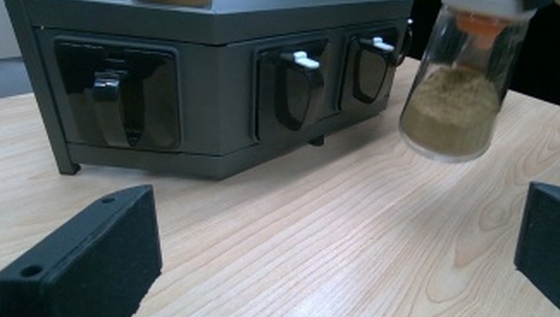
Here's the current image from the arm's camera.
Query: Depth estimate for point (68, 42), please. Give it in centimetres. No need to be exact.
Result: 30 centimetres
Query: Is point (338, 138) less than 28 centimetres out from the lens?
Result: No
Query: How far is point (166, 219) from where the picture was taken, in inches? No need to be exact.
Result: 13 inches
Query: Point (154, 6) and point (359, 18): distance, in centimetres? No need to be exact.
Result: 22 centimetres
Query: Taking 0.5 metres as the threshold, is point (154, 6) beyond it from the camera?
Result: No
